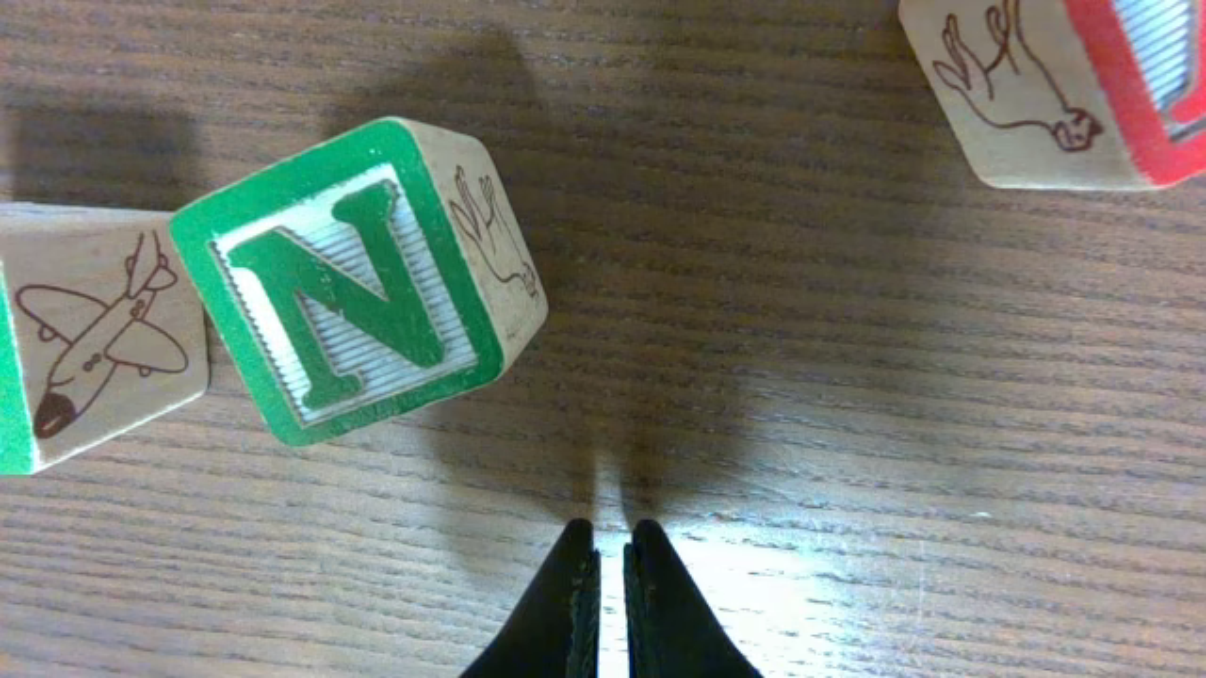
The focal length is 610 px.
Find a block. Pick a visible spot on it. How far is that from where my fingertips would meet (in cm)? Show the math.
Where the fingertips would meet: pixel (601, 557), depth ≈ 9.5 cm
Block: pixel (358, 260), depth ≈ 6.5 cm
Ahead = object depth - fingertip depth = 6.5 - 9.5 = -3.0 cm
Right of the fingertips ≈ -2.5 cm
Down from the fingertips ≈ -4.2 cm
Total distance = √(ahead² + right² + down²) = √((-3.0)² + (-2.5)² + (-4.2)²) = 5.7 cm
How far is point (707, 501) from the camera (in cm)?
10.2
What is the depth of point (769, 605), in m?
0.106
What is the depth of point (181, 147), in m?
0.094
